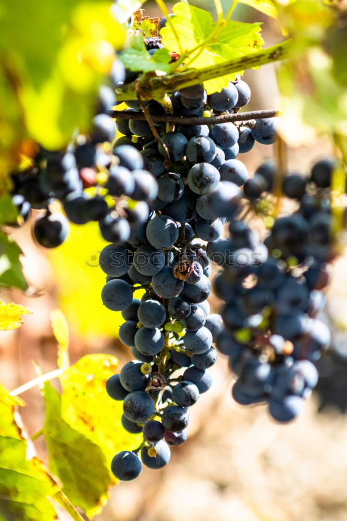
A gripper closing on the grape bunch at x=174, y=263 needs an opening of about 0.07 metres.
At full length, the grape bunch at x=174, y=263 measures close to 0.18 metres.
The depth at the grape stem at x=203, y=74 is 0.30 metres.
